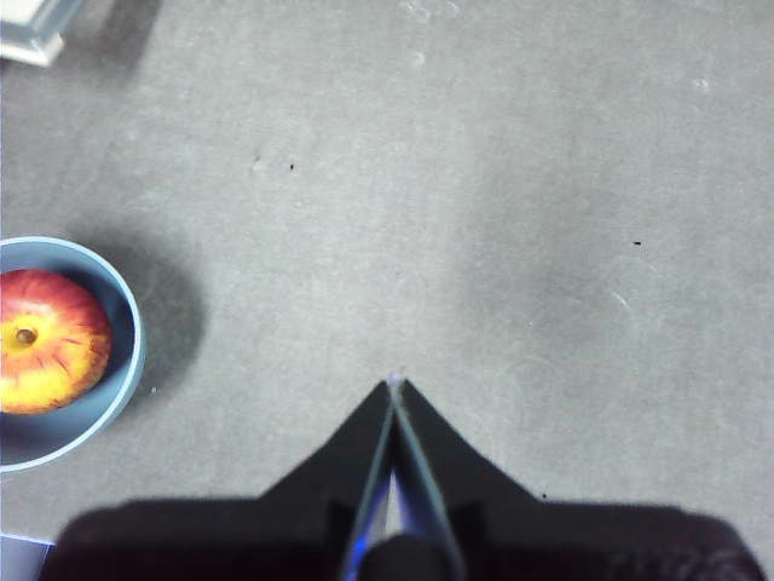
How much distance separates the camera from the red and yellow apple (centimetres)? 27.4
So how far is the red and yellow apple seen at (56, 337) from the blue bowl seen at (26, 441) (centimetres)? 6.6
